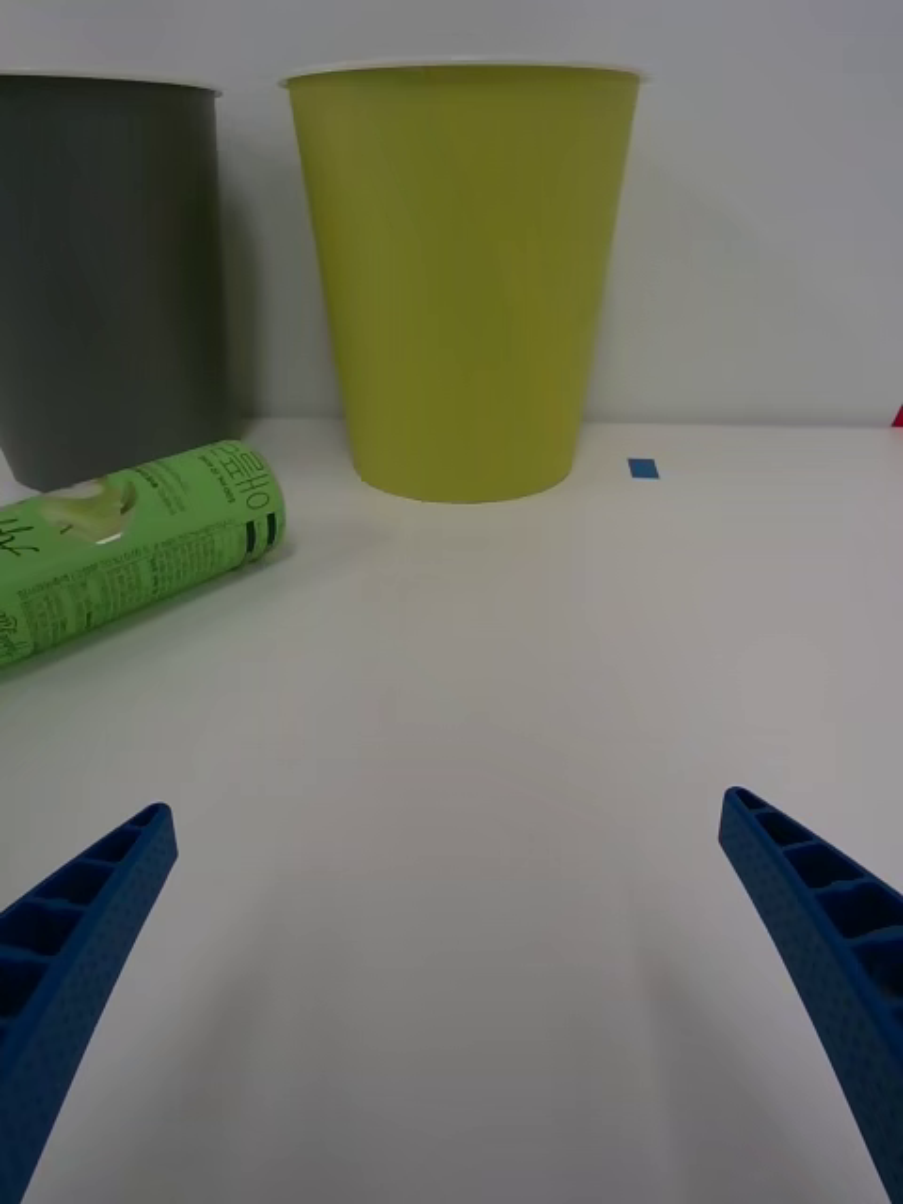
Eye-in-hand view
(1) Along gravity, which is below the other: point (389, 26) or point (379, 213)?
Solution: point (379, 213)
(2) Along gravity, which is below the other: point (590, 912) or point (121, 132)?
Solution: point (590, 912)
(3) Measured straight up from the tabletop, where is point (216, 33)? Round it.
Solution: 26 cm
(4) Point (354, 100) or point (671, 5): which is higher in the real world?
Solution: point (671, 5)
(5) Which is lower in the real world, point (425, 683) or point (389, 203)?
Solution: point (425, 683)
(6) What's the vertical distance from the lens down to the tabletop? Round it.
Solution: 19 cm
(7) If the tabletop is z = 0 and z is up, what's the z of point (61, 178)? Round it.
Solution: 18 cm
